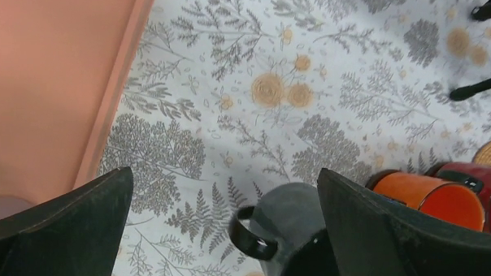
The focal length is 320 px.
> Which sideways error, left or right from the camera's view, does the gripper have when the orange cup is the reference?
left
> Which border of the image, right or left, is farther from the orange cup?
left
> If arms enter from the left and right edges of the photo and the nearer arm always does the grasp, should the left arm take the pink tray located at (62, 6)?
yes
